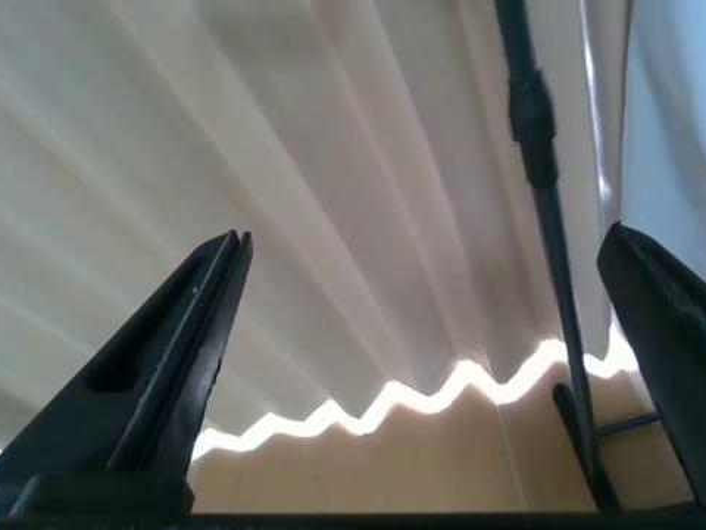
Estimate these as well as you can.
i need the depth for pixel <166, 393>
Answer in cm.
11.0 cm

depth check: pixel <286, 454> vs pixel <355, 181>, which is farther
pixel <286, 454>

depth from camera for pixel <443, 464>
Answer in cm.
105.3 cm

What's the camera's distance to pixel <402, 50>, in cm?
56.8 cm

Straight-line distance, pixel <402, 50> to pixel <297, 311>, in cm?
53.3 cm

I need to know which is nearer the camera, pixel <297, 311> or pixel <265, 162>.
pixel <265, 162>

